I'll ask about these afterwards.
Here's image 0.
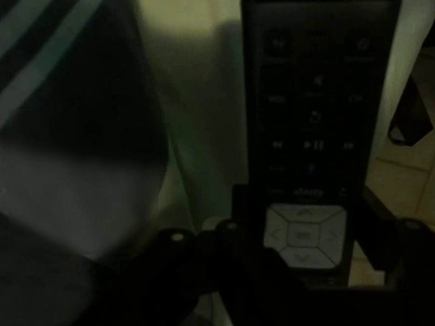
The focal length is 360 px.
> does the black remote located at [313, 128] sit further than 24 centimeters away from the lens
No.
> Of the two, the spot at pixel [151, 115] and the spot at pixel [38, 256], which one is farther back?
spot at pixel [151, 115]
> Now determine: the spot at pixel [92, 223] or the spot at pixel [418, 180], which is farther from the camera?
spot at pixel [418, 180]
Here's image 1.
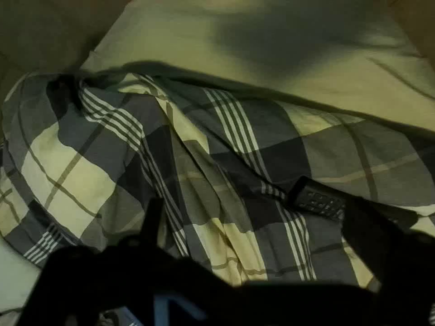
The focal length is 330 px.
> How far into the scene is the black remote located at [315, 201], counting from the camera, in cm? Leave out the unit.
50.5
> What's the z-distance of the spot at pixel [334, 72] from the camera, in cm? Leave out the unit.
51.4
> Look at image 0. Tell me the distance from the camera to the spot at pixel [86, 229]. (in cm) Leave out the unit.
12.5
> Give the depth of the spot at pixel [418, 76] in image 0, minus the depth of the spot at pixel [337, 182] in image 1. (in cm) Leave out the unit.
48.2
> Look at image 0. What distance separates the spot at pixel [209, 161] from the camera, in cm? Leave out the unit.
20.6
